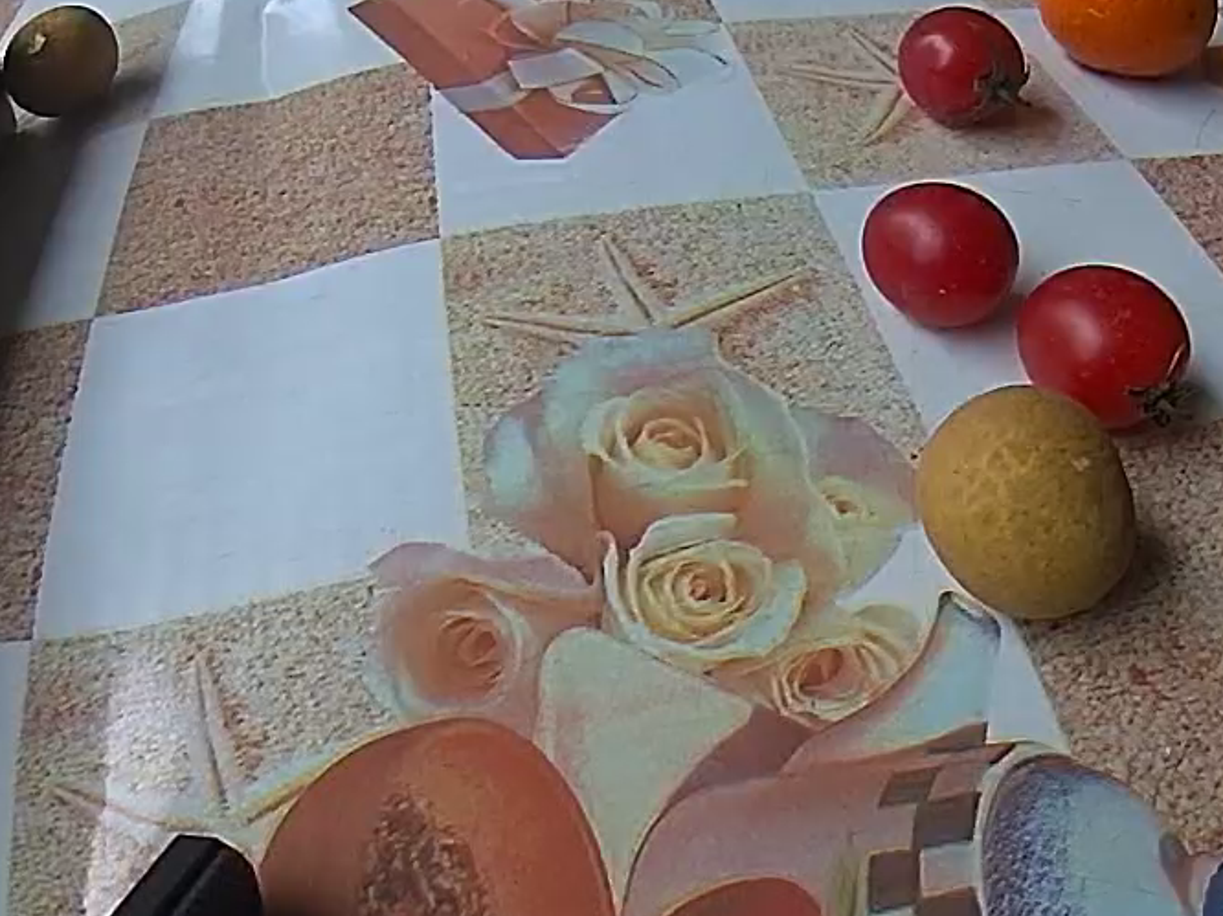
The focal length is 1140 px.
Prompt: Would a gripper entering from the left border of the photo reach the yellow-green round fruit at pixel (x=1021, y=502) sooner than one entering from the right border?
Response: no

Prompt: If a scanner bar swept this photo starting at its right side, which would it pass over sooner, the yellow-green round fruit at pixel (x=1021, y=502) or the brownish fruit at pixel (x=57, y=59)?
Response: the yellow-green round fruit

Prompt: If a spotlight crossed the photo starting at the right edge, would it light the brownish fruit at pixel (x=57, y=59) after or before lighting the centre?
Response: after

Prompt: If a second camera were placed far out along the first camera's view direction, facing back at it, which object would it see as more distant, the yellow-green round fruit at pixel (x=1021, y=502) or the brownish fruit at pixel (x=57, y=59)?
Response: the yellow-green round fruit

